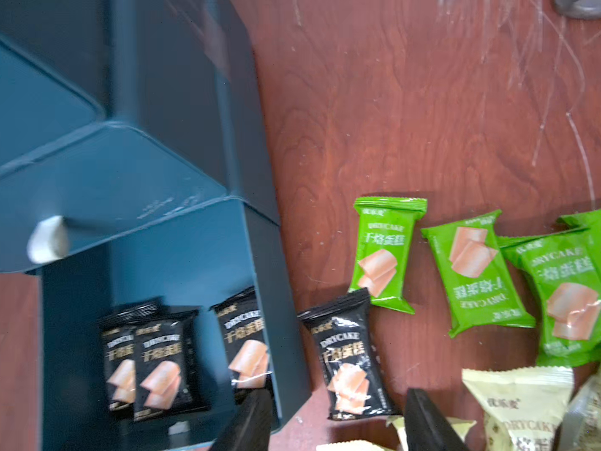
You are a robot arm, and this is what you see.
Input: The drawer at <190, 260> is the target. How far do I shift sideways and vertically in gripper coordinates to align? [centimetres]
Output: Move 13.9 centimetres to the left and 3.7 centimetres down.
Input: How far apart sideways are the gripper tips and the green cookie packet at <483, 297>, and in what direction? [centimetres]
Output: 8.9 centimetres to the right, approximately.
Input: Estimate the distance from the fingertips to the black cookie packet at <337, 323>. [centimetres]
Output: I'd put it at 9.8 centimetres.
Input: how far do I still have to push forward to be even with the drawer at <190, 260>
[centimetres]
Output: 16.2 centimetres in the pointing direction.
